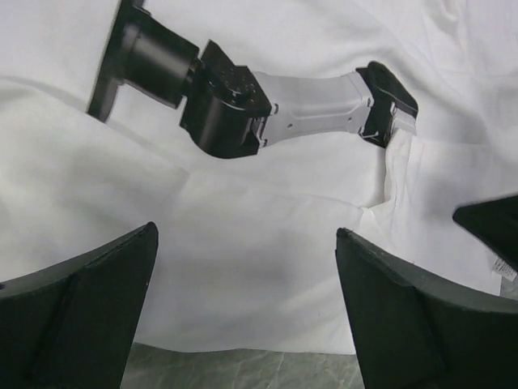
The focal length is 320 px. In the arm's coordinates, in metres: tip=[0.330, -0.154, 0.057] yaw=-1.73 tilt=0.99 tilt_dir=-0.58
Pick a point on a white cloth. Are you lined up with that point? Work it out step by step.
White cloth: at (245, 277)
Spot straight below the gripper: (207, 225)
Gap right in the image ≈ 0.026 m
Gap up in the image ≈ -0.034 m
Image right, in the arm's axes = (cos(yaw), sin(yaw)) = (cos(-1.73), sin(-1.73)) = (-0.159, -0.987)
Image up, in the arm's axes = (-sin(yaw), cos(yaw)) = (0.987, -0.159)
Move = gap right * image right + gap up * image up = 0.026 * (-0.159, -0.987) + (-0.034) * (0.987, -0.159) = (-0.038, -0.020) m
Goal = tip + move = (0.330, -0.154) + (-0.038, -0.020) = (0.292, -0.174) m
Distance to move = sqrt((-0.038)^2 + (-0.020)^2) = 0.043 m
Lined up (within 0.02 m)? 0.043 >= 0.02, so no
